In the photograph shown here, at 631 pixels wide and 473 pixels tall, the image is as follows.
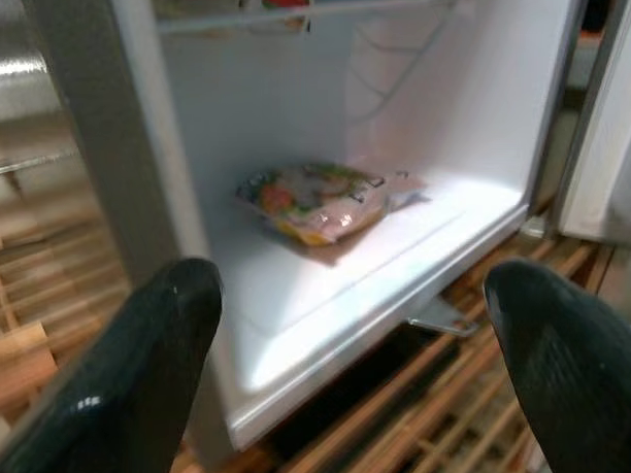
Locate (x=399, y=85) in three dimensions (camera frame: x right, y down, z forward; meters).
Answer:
(0.098, -0.176, 0.484)

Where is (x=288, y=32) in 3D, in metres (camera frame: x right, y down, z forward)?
(-0.026, -0.198, 0.406)

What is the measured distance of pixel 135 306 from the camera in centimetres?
7.2

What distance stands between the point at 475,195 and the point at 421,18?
194 mm

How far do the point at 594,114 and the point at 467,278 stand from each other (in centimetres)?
17.9

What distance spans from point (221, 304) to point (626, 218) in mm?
404

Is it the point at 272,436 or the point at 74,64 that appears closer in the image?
the point at 74,64

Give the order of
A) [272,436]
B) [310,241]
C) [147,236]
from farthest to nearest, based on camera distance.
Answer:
[310,241] → [272,436] → [147,236]

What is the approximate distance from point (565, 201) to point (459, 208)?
10.7 cm

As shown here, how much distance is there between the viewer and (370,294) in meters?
0.308

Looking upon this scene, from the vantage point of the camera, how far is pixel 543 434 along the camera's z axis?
7.8 cm

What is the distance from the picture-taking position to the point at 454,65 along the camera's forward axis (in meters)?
0.434

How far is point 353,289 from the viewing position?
12.32 inches

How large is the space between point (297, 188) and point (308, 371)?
18.1cm

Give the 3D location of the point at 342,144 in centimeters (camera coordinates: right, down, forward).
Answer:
(3.4, -11.2, 51.3)

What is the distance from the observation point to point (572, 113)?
0.374m

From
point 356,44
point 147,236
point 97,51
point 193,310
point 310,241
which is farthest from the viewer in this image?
point 356,44

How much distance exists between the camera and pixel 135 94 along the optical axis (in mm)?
149

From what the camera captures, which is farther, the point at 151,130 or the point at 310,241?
the point at 310,241

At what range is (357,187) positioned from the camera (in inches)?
15.46

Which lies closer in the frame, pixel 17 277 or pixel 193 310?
pixel 193 310

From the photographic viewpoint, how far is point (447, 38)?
425mm

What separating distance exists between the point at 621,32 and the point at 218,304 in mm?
382
